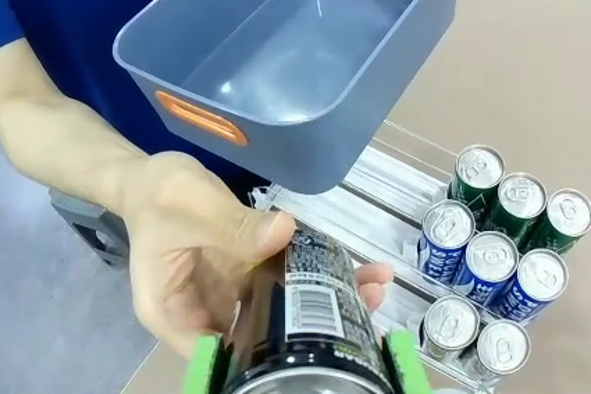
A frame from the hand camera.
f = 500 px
### Teleop here, how wide is the blue can at (448, 223) so I can set the jaws, in cm? Roughly is fine. Answer in a sentence.
A grasp on the blue can at (448, 223) requires a jaw opening of about 5cm.

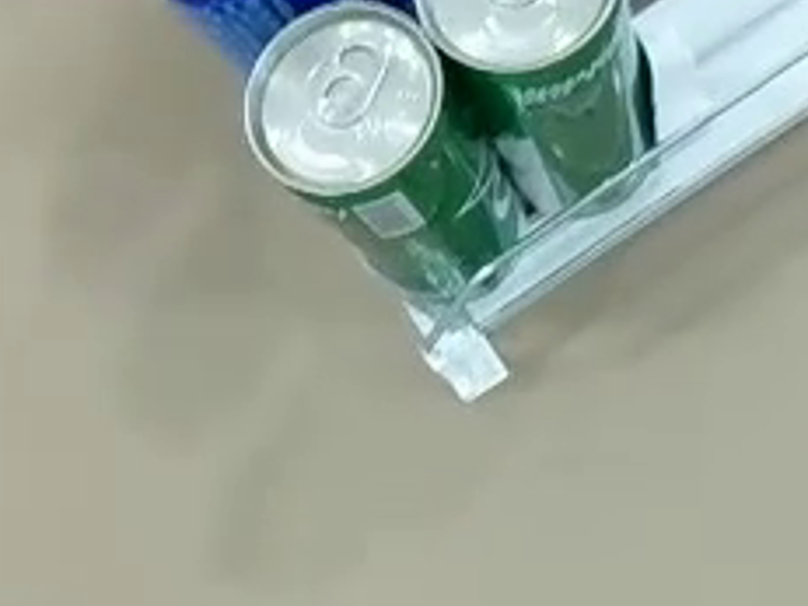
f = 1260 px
### Teleop here, how wide is the green can at (351, 124) so I can set the jaws, in cm? Roughly is fine. Answer in a sentence.
A grasp on the green can at (351, 124) requires a jaw opening of about 4cm.

